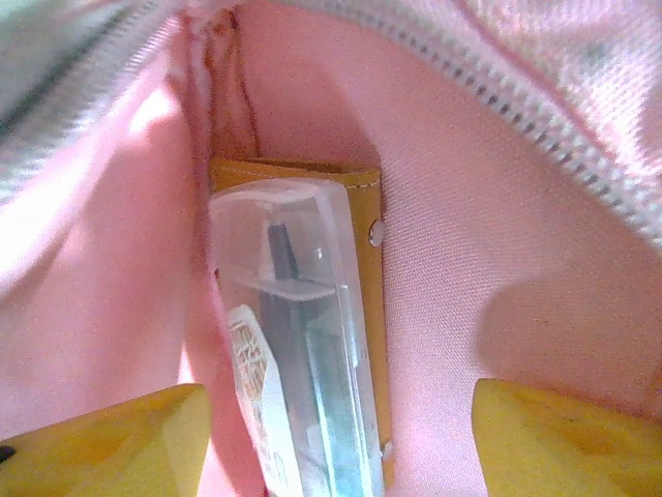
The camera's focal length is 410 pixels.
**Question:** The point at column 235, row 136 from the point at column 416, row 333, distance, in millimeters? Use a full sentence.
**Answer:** The distance of the point at column 235, row 136 from the point at column 416, row 333 is about 71 mm.

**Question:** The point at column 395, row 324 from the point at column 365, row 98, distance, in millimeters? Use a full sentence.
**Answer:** The distance of the point at column 395, row 324 from the point at column 365, row 98 is about 54 mm.

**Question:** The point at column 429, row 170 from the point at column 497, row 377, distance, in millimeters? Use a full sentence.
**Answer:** The distance of the point at column 429, row 170 from the point at column 497, row 377 is about 49 mm.

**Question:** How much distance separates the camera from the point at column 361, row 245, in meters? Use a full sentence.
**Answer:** The distance from the camera to the point at column 361, row 245 is 0.092 m.

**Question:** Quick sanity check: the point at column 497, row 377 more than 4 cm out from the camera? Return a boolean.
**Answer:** True

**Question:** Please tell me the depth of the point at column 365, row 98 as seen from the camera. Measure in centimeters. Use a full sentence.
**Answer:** The depth of the point at column 365, row 98 is 8.9 cm.

